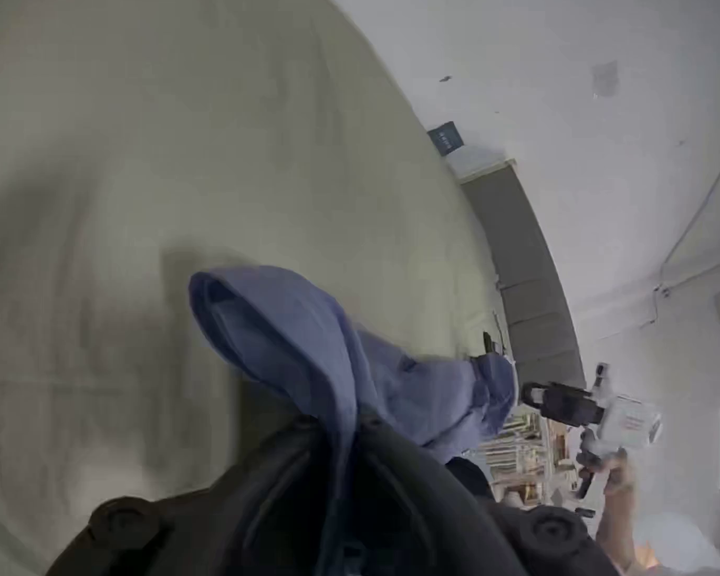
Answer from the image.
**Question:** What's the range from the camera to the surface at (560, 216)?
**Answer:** Its depth is about 190.0 centimeters.

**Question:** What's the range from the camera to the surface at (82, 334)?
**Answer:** Its depth is about 7.1 centimeters.

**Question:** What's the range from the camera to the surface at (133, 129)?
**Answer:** Its depth is about 10.1 centimeters.

